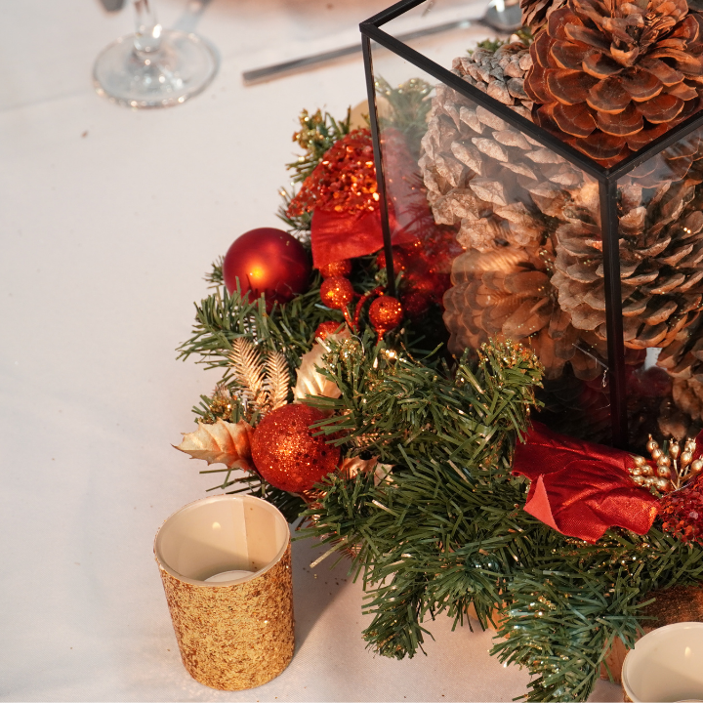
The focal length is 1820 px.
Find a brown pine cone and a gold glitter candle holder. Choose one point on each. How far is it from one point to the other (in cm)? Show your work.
Brown pine cone: pixel (487, 156), depth ≈ 73.1 cm
Gold glitter candle holder: pixel (230, 588), depth ≈ 73.6 cm
Gap across the image ≈ 20.2 cm
Depth gap = 73.6 - 73.1 = 0.5 cm
Total distance = sqrt(gap across the image^2 + depth gap^2) = sqrt(20.2^2 + 0.5^2) = 20.2 cm
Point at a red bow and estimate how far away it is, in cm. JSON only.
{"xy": [687, 513], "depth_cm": 73.5}
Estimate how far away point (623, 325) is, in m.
0.72
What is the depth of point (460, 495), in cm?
76.7
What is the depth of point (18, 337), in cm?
95.0
